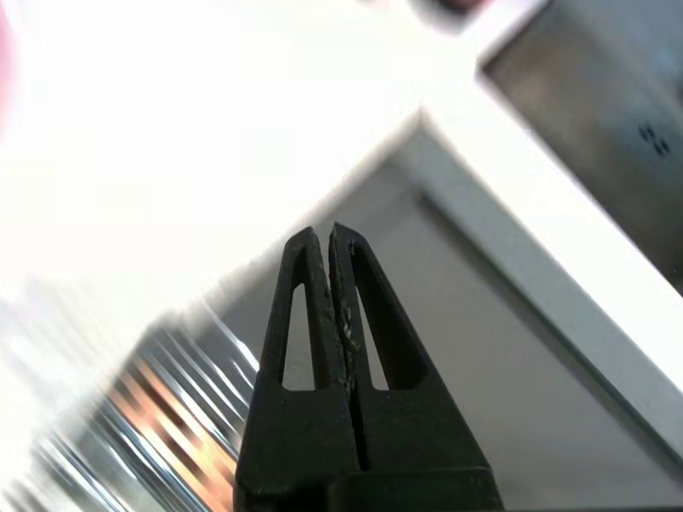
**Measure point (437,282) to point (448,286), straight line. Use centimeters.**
1.0 centimeters

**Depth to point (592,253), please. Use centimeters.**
39.3 centimeters

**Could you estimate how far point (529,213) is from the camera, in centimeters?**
36.9 centimeters

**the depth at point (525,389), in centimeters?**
47.6 centimeters

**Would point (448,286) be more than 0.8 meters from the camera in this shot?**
nope

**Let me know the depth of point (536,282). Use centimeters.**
38.4 centimeters

